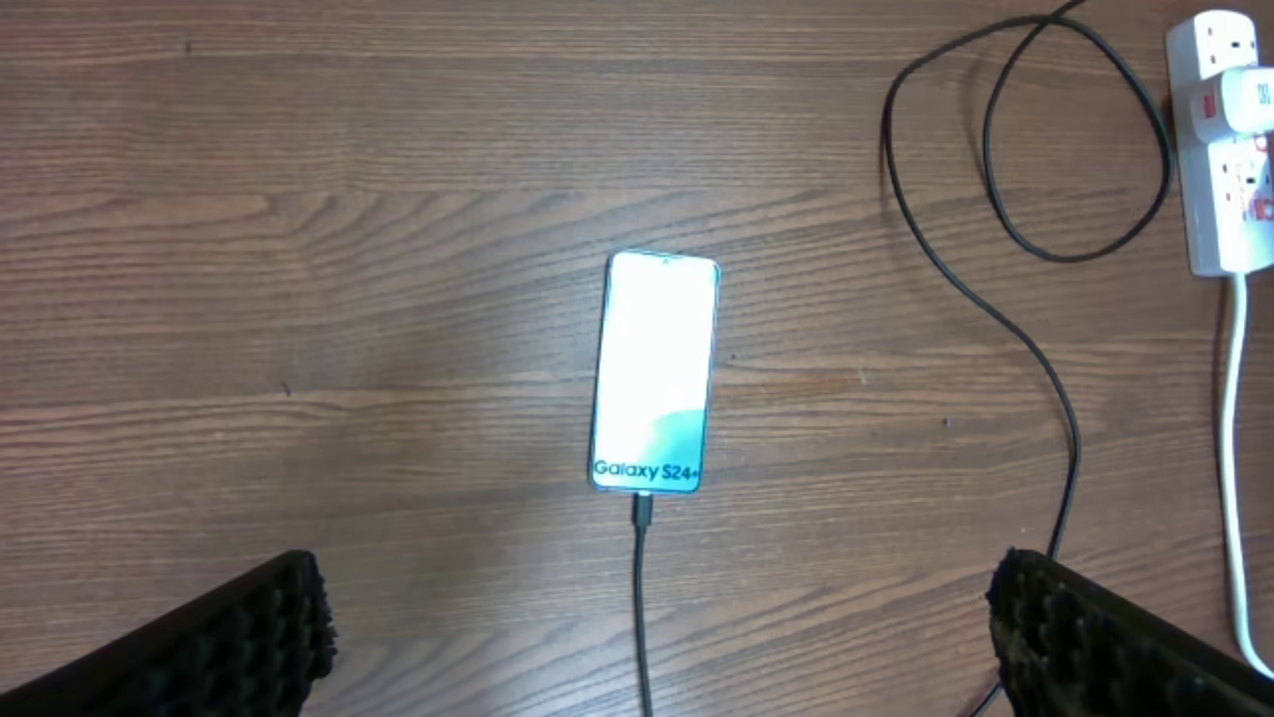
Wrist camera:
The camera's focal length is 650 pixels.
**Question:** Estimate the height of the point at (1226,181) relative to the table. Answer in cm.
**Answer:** The point at (1226,181) is 2.6 cm above the table.

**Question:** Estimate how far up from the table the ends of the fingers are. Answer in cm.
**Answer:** The tool tip's height over the table is 33.7 cm.

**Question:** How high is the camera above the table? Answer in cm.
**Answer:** The lens's height over the table is 43.2 cm.

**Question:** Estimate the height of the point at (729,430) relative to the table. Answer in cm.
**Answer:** Measured up from the table, the point at (729,430) is at 0.0 cm.

